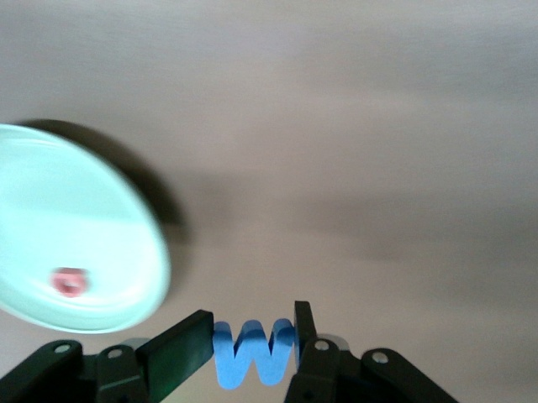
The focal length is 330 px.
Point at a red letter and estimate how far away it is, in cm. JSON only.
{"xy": [70, 282], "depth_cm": 30.5}
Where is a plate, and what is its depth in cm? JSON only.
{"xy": [68, 201], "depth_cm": 26.9}
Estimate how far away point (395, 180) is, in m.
0.238
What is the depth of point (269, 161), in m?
0.240
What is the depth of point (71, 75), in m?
0.224
